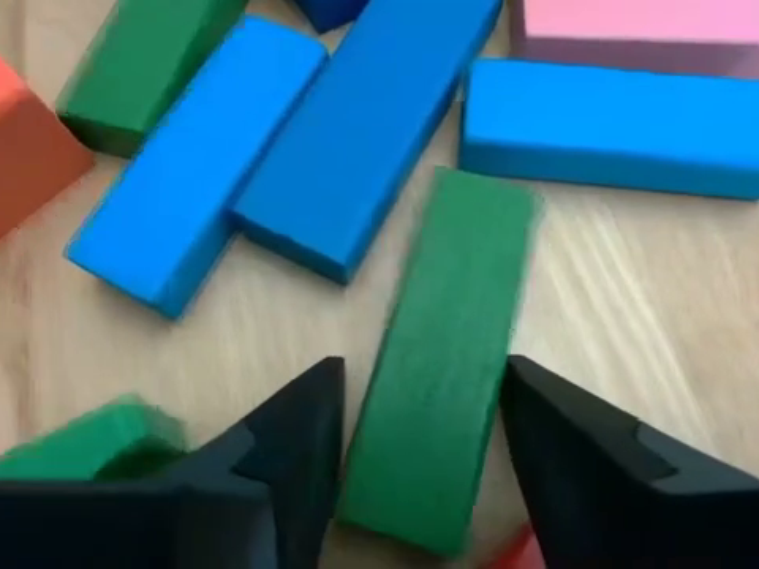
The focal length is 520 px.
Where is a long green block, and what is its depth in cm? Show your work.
Location: (443, 348)
Opposite edges: (399, 539), (477, 176)
Size in the image = √((477 − 399)² + (539 − 176)²) = 371 px
Real size ≈ 7.6 cm
Distance from the camera = focal length × real size / size in the image = 520 × 7.6 / 371 = 10.7 cm
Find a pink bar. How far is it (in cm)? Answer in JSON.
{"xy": [672, 24], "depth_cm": 12.5}
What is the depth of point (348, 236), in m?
0.112
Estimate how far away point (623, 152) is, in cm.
11.6
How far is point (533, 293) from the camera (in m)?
0.120
